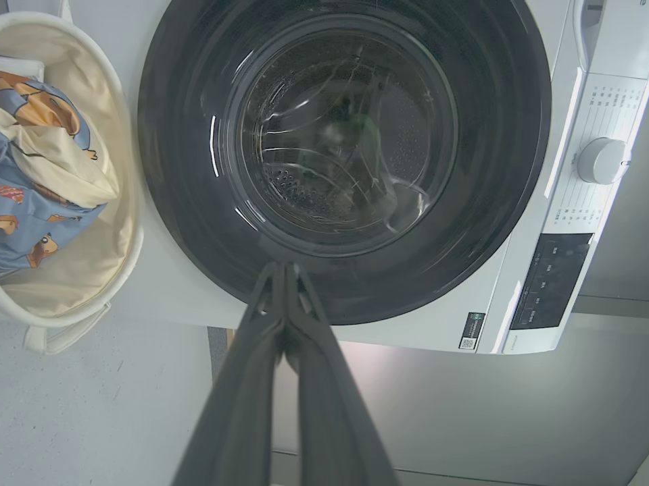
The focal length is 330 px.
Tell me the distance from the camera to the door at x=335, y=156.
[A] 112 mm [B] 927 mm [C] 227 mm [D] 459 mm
[D] 459 mm
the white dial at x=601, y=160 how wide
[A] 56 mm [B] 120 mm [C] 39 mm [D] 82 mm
[A] 56 mm
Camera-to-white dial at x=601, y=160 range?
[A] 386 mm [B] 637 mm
[A] 386 mm
